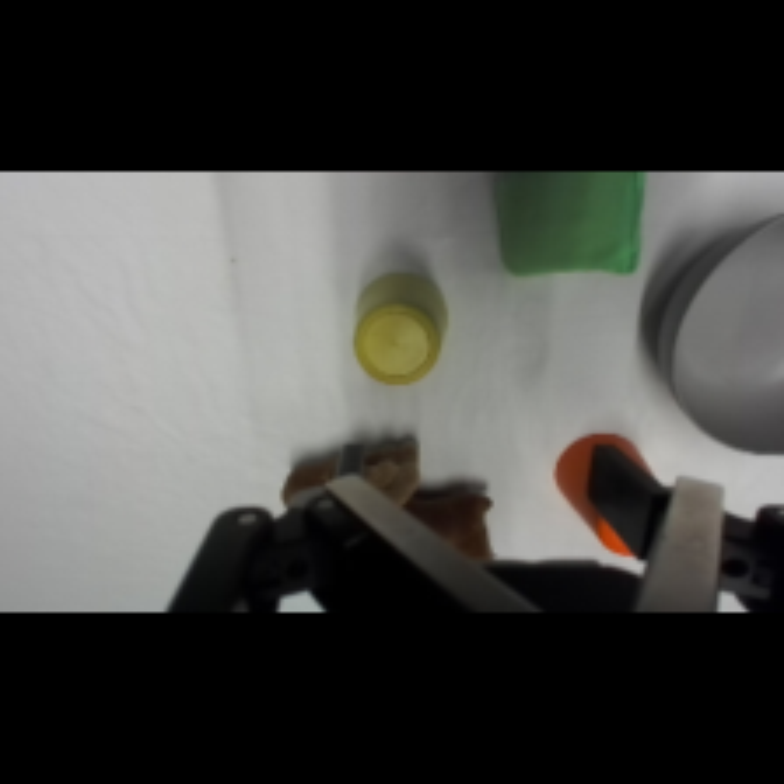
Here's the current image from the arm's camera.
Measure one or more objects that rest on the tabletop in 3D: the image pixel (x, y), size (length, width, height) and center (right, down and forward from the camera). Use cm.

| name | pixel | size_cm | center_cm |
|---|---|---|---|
| yellow cylinder | [400, 320] | [6.7, 6.0, 9.0] | [0.8, -5.0, 31.2] |

